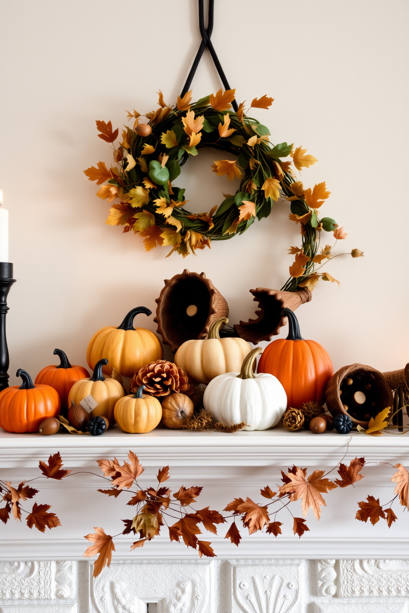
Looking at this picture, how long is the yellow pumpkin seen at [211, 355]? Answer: 13.6 cm
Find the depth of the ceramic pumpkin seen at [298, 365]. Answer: 91.4 cm
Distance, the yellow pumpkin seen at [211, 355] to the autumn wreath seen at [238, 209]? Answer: 29.9 cm
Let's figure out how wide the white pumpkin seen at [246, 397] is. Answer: 13.5 cm
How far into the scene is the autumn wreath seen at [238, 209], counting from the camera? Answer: 102.8 cm
